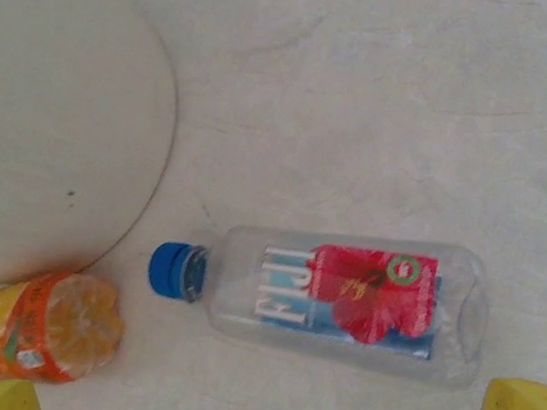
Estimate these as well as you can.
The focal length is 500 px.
The blue-capped bottle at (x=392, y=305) sits on which side of the fingers, left or right?
right

In gripper-forward terms, how far away is the blue-capped bottle from the tips? (in cm) Just the number.
9.7

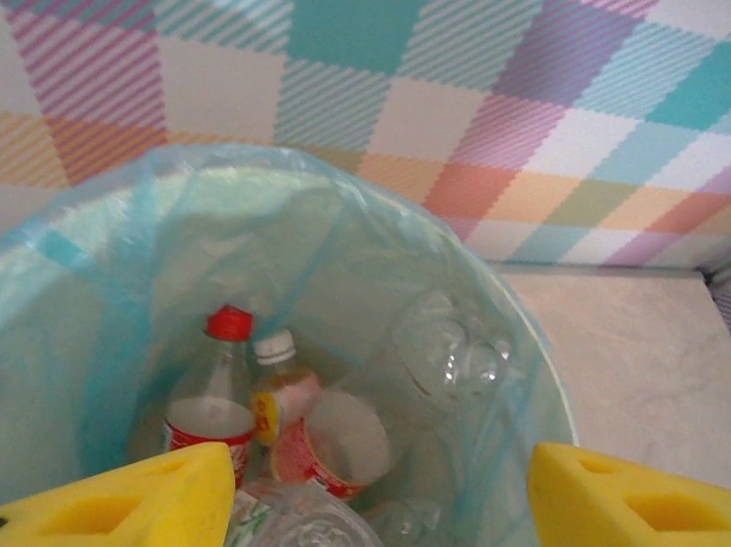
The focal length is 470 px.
The bottle at (x=207, y=410) sits on which side of the fingers, left or right?
left

In gripper-forward terms, how far away is the bottle at (x=207, y=410) from the tips? (in cm) Just the number.
17.2

